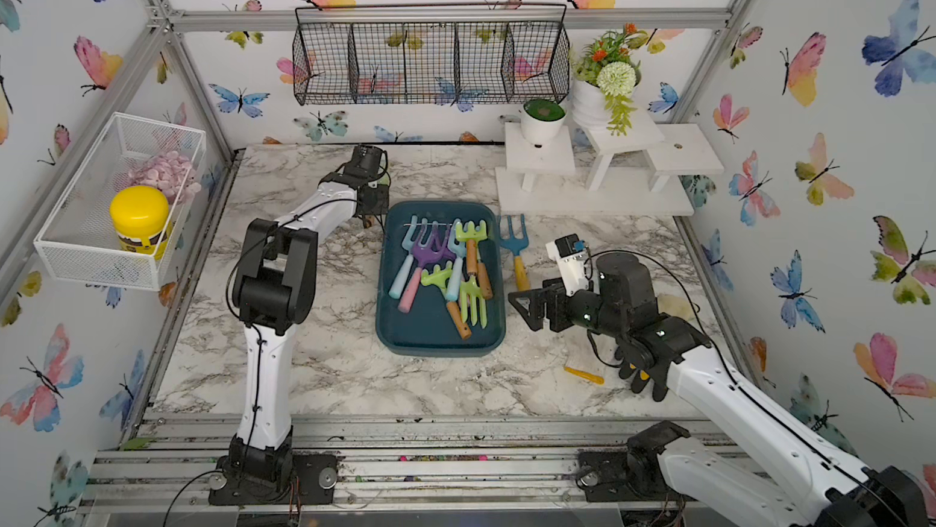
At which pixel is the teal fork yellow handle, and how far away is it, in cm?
(521, 273), 98.4 cm
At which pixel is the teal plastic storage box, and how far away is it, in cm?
(453, 306), 92.3 cm
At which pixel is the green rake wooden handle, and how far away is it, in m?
(468, 232), 1.045 m
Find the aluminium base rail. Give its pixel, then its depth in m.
(501, 463), 0.780 m
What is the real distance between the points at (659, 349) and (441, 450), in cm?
43.3
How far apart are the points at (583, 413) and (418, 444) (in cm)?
30.2
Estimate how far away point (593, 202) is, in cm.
111.4
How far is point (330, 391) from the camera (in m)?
0.848
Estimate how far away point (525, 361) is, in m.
0.884
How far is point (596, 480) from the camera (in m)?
0.745
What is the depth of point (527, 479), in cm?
76.6
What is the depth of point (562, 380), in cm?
86.4
